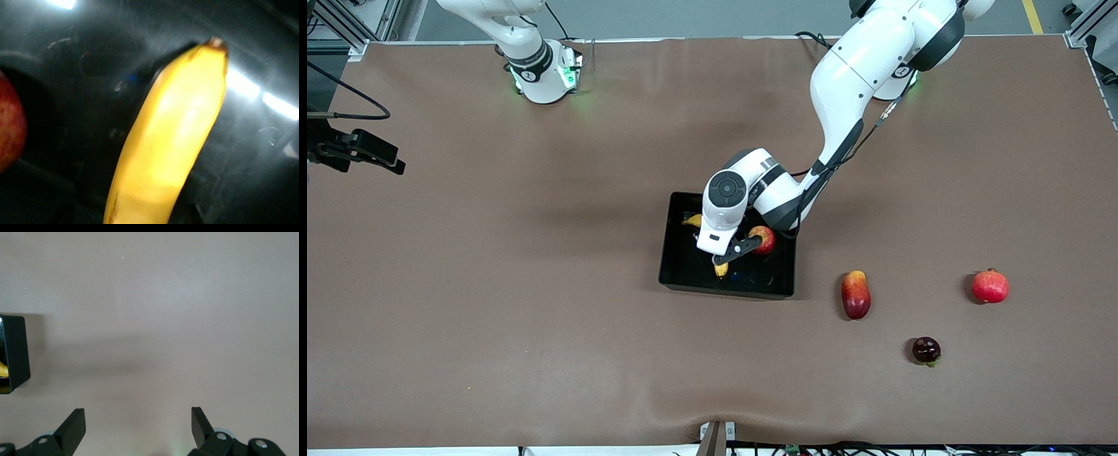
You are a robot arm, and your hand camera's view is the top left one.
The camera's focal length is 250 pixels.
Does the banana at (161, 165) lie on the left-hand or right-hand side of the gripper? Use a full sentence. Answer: In this image, the banana at (161, 165) sits on the gripper's right.
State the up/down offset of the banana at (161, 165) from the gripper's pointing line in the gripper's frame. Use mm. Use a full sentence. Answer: Relative to where the jaws point in the wrist view, the banana at (161, 165) is 50 millimetres up.
